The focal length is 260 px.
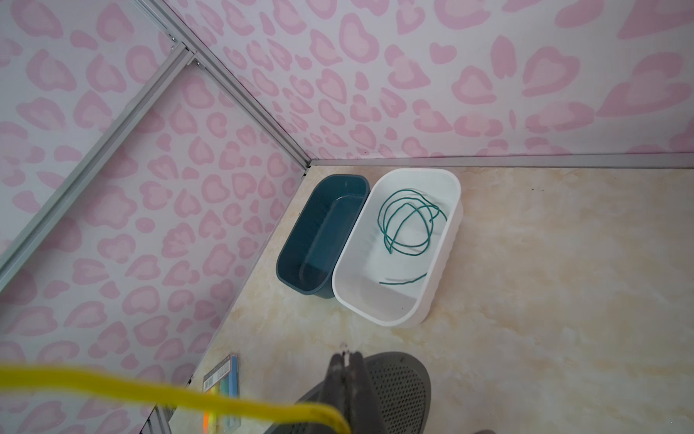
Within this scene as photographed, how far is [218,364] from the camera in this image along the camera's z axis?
0.573 metres

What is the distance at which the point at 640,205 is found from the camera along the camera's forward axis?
30.8 cm

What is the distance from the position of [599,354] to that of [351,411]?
34.2cm

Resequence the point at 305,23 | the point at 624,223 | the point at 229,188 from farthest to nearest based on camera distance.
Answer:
the point at 229,188 → the point at 305,23 → the point at 624,223

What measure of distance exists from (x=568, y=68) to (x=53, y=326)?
0.957m

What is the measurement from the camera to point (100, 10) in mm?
503

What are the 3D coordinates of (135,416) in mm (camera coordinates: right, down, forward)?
(-525, 463, 631)

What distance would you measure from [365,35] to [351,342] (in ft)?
1.512

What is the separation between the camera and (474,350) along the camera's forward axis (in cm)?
33.2

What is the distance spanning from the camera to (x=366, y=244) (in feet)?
1.593

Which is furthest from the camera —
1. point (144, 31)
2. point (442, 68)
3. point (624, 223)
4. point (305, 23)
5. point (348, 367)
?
point (144, 31)

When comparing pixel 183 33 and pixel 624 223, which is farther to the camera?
pixel 183 33

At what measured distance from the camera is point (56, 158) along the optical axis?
49.0 centimetres

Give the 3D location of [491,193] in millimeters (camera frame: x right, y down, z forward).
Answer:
(233, -35, 421)

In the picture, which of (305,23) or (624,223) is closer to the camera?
(624,223)

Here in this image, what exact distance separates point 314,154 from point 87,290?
621mm

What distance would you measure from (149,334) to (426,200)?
2.357ft

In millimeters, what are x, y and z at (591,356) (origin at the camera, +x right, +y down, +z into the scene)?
(256, 137, 271)

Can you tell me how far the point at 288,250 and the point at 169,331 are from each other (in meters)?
0.403

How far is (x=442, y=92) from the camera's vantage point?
0.416 m

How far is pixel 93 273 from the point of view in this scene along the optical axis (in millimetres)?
549

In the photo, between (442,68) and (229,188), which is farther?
(229,188)

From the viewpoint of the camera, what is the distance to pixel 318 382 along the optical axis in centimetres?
43.3
